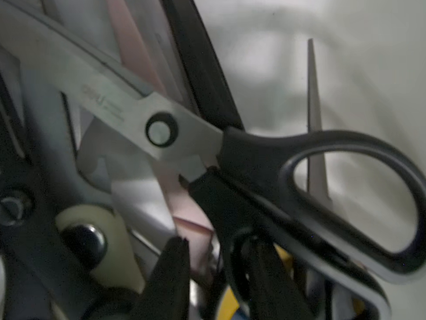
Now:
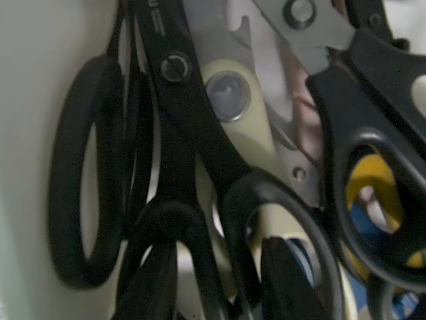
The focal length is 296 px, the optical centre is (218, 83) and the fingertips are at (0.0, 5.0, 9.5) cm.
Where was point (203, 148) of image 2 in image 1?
[54, 287]
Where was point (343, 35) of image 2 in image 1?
[212, 139]
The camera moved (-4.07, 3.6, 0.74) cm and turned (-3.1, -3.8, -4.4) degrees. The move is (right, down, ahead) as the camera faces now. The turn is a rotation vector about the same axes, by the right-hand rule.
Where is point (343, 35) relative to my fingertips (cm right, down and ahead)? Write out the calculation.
Same point in image 1: (212, 139)
Lens distortion: small
With the camera's turn undone = (212, 139) rotated by (3.1, 3.8, 4.4) degrees = (228, 123)
Disparity in x = 228 - 343 = -115 px
Pixels from centre = 228 - 218 = 10 px
Depth = (focal length * move right - pixels from centre * move ahead) / disparity = (296 * (-4.07) - 10 * 0.74) / (-115) = (-1204.72 - 7.4) / (-115) = -1212.12 / (-115) = 10.5 cm
Right of the camera = (x - centre x) * depth / focal length = (343 - 218) * 10.5 / 296 = 4.4 cm
Down from the camera = (y - centre y) * depth / focal length = (35 - 83) * 10.5 / 296 = -1.7 cm
From the fingertips = (right, down, depth) - fingertips = (4.4, -1.7, 10.5) - (0.0, 5.0, 9.5) = (4.4, -6.7, 1.0) cm
Between the fingers? no
